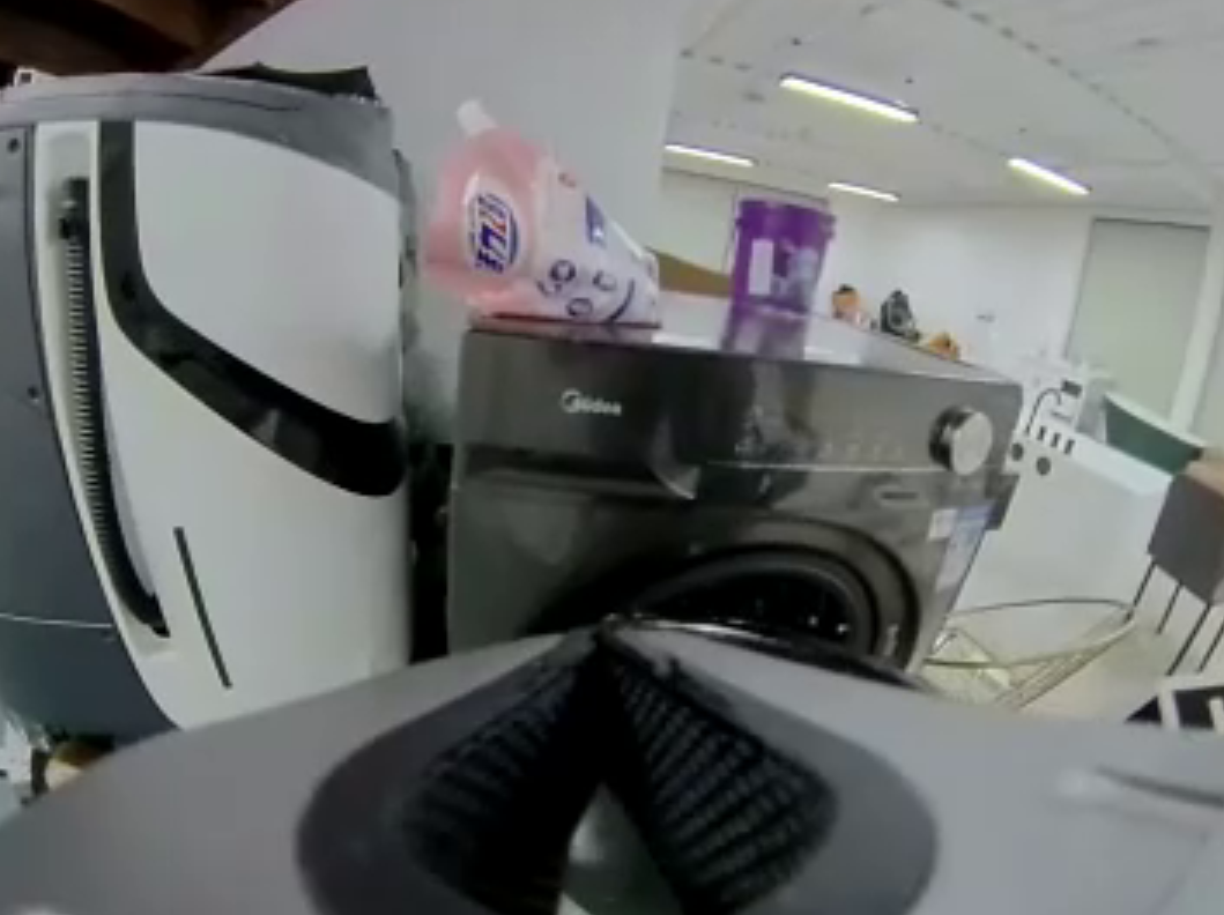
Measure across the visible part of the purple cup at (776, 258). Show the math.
True span ≈ 14.2 cm
Edge pixels: (734, 254), (824, 263)
Span in the image = √((824 - 734)² + (263 - 254)²) = 90 px
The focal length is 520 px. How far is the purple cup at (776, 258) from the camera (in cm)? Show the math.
Depth = focal length × true span / span in the image = 520 × 14.2 / 90 = 82.0 cm
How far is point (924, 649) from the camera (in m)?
0.54
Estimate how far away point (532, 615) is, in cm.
46.0
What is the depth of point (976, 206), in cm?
537.0
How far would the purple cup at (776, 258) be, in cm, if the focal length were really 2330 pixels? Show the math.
Depth = focal length × true span / span in the image = 2330 × 14.2 / 90 = 367.6 cm
